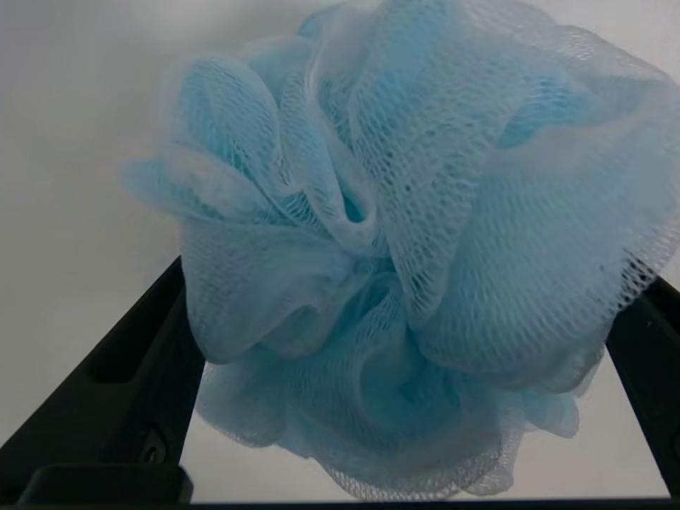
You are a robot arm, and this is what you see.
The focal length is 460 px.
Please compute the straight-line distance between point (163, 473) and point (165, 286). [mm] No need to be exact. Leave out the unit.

46

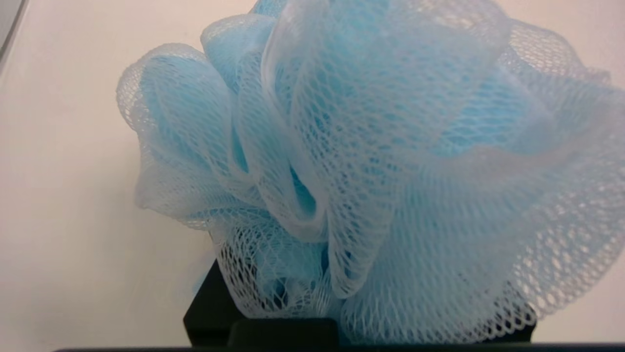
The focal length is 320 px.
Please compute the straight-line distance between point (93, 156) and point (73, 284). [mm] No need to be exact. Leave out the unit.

85

